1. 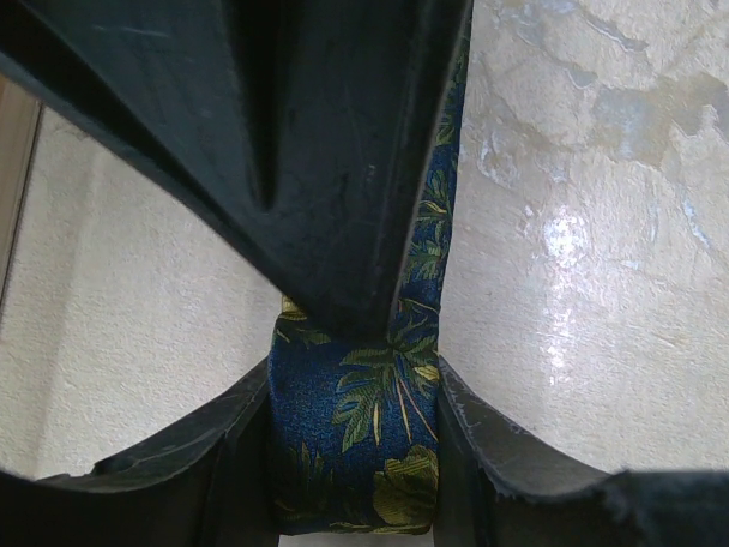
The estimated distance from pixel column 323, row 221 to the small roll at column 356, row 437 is 0.052 meters.
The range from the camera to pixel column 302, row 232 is 0.079 meters.
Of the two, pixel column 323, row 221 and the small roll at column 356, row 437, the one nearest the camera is pixel column 323, row 221.
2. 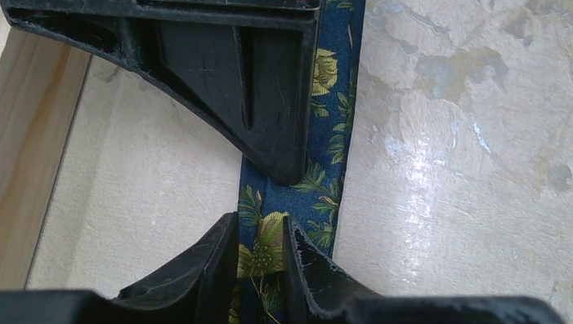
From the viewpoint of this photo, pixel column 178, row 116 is 0.182 meters away.
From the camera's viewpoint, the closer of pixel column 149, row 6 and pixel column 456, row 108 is pixel column 149, row 6.
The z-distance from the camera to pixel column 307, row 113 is 0.124 meters.
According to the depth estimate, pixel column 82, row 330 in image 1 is 0.159 meters from the camera.
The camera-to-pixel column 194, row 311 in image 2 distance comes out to 0.069 meters.
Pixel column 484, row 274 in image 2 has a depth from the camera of 0.163 meters.
